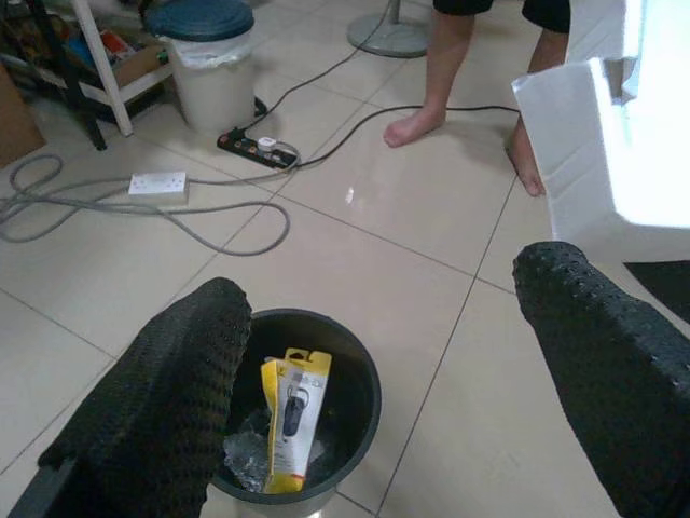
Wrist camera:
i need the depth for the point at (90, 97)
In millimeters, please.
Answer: 1244 millimeters
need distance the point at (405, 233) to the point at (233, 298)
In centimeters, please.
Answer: 104.5 centimeters
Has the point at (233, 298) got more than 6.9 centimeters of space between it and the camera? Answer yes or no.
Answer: yes
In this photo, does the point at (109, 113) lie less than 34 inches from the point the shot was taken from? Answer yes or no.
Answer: no
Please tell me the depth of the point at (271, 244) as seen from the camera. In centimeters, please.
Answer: 106.0 centimeters
